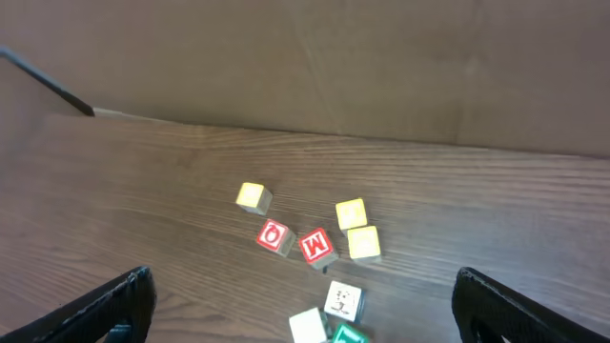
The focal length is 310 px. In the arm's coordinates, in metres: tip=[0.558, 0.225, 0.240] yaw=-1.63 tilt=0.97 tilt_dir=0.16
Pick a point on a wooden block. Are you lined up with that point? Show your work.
Wooden block: pixel (310, 328)
Where the gripper would land if it went straight down: (379, 323)
Offset right in the image ≈ -0.062 m
Offset up in the image ≈ -0.005 m
Image right, in the arm's axes = (cos(yaw), sin(yaw)) = (cos(-1.63), sin(-1.63)) = (-0.059, -0.998)
Image up, in the arm's axes = (-sin(yaw), cos(yaw)) = (0.998, -0.059)
Move = offset right × image right + offset up × image up = -0.062 × (-0.059, -0.998) + (-0.005) × (0.998, -0.059) = (-0.001, 0.062) m
New position = tip + move = (0.558, 0.225) + (-0.001, 0.062) = (0.557, 0.287) m
Length of the move = √((-0.001)² + 0.062²) = 0.062 m
Lined up (within 0.02 m)? 0.062 ≥ 0.02, so no
